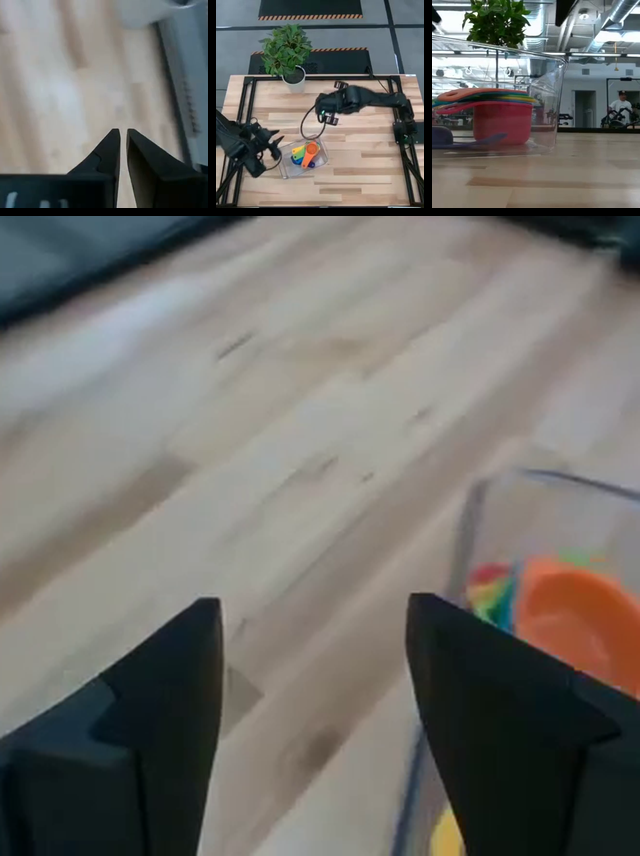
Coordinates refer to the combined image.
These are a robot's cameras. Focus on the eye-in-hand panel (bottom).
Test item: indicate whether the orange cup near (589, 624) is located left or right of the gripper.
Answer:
right
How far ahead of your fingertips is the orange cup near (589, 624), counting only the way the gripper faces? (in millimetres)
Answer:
137 millimetres
